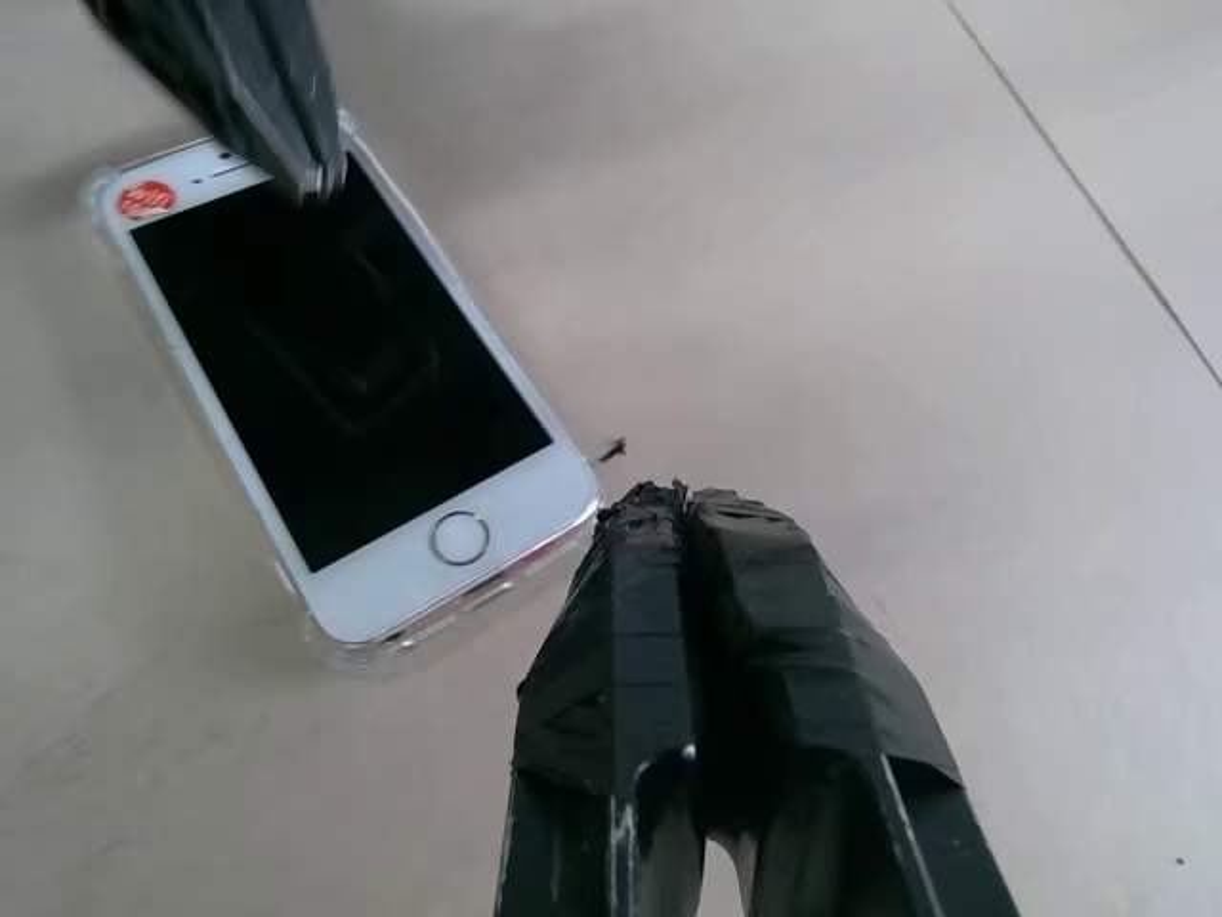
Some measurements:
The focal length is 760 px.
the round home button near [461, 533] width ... 1 centimetre.
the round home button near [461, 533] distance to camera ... 14 centimetres.
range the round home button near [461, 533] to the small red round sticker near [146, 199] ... 10 centimetres.
